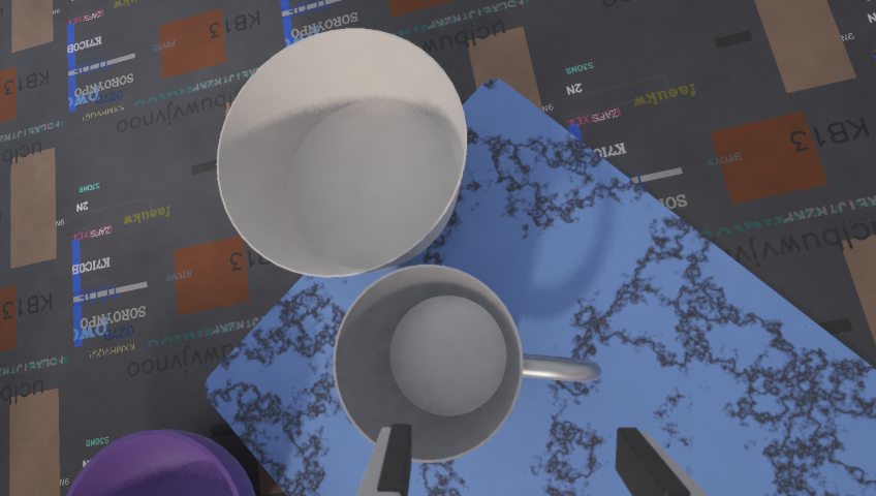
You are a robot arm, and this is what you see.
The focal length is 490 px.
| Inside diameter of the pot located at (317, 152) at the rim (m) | 0.147 |
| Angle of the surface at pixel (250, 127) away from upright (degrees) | 10 |
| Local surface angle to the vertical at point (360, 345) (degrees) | 5 |
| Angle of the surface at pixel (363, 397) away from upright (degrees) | 5 |
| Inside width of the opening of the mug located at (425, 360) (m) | 0.091 |
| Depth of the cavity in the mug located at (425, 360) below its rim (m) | 0.076 |
